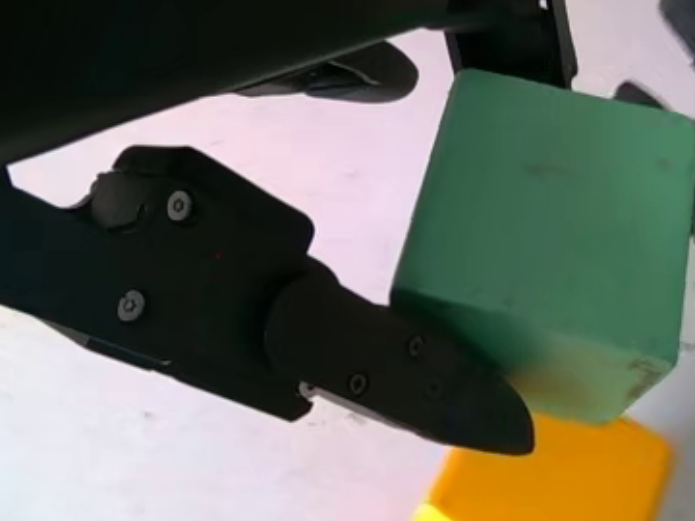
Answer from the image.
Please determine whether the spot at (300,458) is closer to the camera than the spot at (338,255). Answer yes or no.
Yes
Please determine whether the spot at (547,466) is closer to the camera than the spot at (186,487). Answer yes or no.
Yes
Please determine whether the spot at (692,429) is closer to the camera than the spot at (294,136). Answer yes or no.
Yes
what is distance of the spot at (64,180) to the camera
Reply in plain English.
Maybe 35.0 cm.
